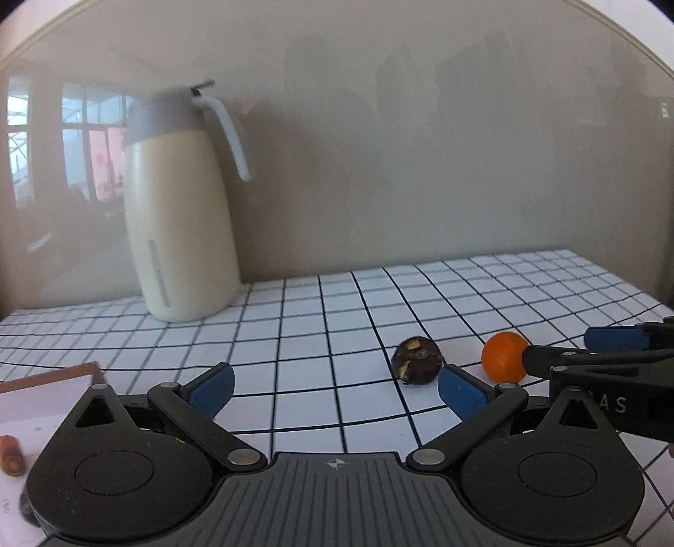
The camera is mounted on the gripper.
Measure how far pixel (x=269, y=35) and pixel (x=435, y=349) are from each other.
1) 915 millimeters
2) 438 millimeters
2
Measure how far pixel (x=302, y=121) and pixel (x=331, y=31) are from each other.
1) 146 millimeters
2) 333 millimeters
3) 221 millimeters
1
Measure how far pixel (x=143, y=209) and pixel (x=475, y=318) are from each other.
1) 378 millimeters
2) 82 millimeters
3) 814 millimeters
4) 176 millimeters
1
Pixel (x=302, y=121) or pixel (x=435, y=349): which one is farther away from the camera?
1) pixel (x=435, y=349)
2) pixel (x=302, y=121)
2
Work out how far pixel (x=332, y=314) is from the camera's viewpoint.
1) 342 millimeters
2) 489 millimeters
1
Quick one: depth of pixel (x=269, y=35)?
1) 130 millimeters
2) 82 millimeters
3) 320 millimeters
4) 204 millimeters
3
Estimate depth: pixel (x=475, y=318).
1) 1328 millimeters
2) 642 millimeters
3) 2744 millimeters
4) 311 millimeters
4
